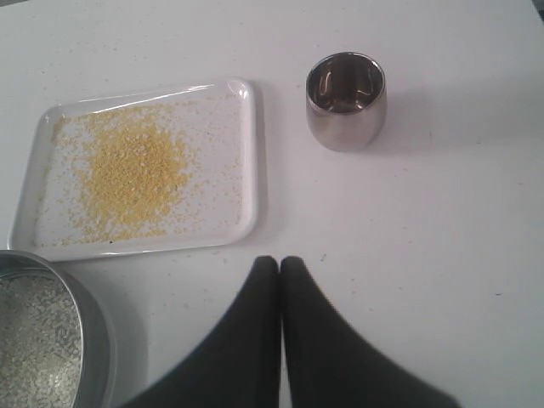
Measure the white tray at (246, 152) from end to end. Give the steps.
Physical size ~ 26.7 cm
Opposite edges: (24, 182), (257, 159)
Apparent size = sqrt((257 - 24)**2 + (182 - 159)**2) = 234 px
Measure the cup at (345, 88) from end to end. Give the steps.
Physical size ~ 9.3 cm
Opposite edges: (344, 52), (349, 151)
Apparent size = sqrt((349 - 344)**2 + (151 - 52)**2) = 99 px
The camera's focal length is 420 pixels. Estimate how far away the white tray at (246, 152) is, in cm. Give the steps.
Depth = focal length * physical size / apparent size = 420 * 26.7 / 234 = 47.9 cm
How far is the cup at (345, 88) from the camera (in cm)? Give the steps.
Depth = focal length * physical size / apparent size = 420 * 9.3 / 99 = 39.5 cm
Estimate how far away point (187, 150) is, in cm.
46.3
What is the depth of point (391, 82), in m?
0.46
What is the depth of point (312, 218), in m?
0.41
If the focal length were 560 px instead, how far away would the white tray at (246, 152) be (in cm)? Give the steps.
Depth = focal length * physical size / apparent size = 560 * 26.7 / 234 = 63.9 cm
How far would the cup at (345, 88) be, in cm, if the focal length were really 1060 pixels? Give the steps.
Depth = focal length * physical size / apparent size = 1060 * 9.3 / 99 = 99.6 cm
